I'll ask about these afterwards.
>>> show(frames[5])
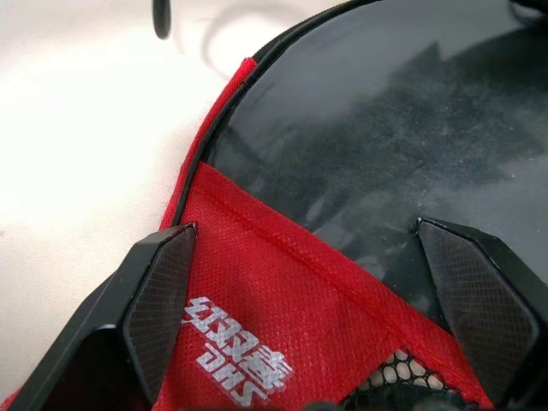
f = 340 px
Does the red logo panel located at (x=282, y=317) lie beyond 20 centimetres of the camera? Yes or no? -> no
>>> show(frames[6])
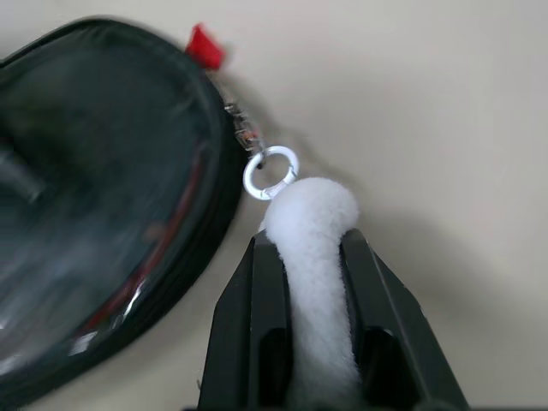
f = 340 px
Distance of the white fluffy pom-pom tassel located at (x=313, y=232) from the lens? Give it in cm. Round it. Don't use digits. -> eight centimetres
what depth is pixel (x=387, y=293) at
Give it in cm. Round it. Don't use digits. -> six centimetres
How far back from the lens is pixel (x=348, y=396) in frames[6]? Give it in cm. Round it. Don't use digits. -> six centimetres
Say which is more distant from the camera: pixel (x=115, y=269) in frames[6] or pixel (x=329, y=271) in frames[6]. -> pixel (x=115, y=269) in frames[6]
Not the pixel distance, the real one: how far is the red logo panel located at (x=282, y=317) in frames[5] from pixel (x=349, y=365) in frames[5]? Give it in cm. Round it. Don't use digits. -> two centimetres
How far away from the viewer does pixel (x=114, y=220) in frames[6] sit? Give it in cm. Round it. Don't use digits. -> thirteen centimetres
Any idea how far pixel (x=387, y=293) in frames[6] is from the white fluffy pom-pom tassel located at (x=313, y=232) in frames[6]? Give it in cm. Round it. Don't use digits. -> two centimetres
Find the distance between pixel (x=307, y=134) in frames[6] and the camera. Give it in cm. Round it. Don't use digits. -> fourteen centimetres
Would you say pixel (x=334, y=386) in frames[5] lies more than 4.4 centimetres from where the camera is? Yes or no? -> yes
